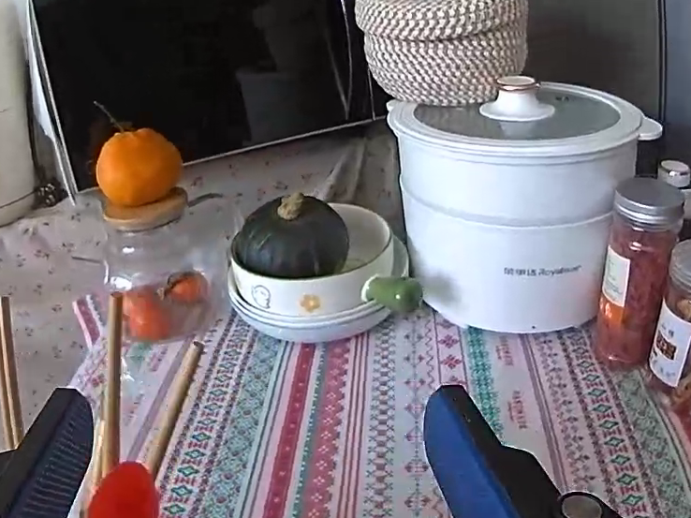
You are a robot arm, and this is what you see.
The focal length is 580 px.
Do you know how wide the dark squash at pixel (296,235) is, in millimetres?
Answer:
98 mm
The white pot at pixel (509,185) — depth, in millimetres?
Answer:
391 mm
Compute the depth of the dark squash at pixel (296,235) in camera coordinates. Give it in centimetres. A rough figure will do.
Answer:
49 cm
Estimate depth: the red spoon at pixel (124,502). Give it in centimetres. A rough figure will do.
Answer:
18 cm
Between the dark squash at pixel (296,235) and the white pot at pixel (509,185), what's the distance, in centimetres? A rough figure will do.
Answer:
18 cm
